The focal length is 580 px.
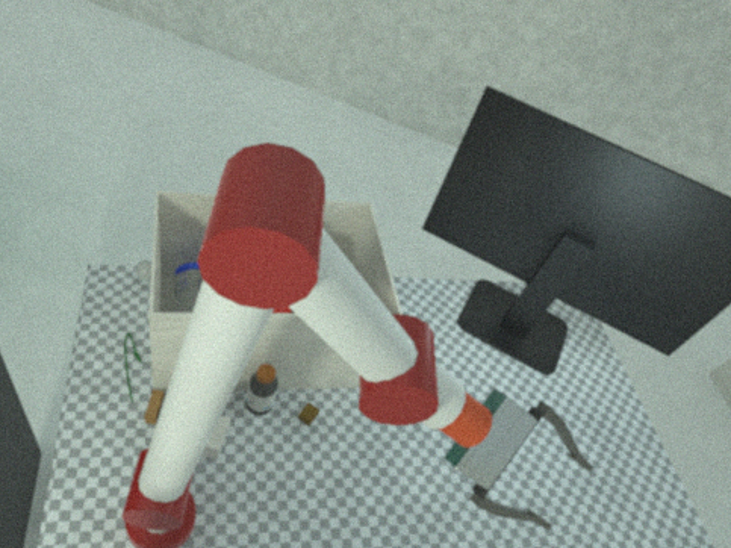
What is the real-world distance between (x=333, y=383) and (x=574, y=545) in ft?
1.567

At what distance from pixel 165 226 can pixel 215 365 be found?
619 mm

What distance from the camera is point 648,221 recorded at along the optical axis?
3.261 feet

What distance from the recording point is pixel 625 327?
113.8 centimetres

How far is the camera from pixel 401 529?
90.9cm

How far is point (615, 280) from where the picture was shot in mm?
1087

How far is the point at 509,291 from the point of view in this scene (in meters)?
1.317

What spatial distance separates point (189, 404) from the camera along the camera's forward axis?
1.677ft

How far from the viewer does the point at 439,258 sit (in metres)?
2.677

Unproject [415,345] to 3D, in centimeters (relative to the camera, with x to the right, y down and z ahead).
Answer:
(4.7, 6.8, 55.1)

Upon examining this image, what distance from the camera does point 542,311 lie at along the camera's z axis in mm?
1165

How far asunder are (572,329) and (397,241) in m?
1.438

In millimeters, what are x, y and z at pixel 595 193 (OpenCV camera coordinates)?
(381, -134, 1002)

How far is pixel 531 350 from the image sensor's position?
1.217 metres

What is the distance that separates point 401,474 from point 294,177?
72.7 cm

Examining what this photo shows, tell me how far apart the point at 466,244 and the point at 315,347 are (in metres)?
0.415

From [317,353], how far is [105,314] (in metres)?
0.407

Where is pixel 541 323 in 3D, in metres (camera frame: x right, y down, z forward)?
(0.376, 0.107, 1.276)
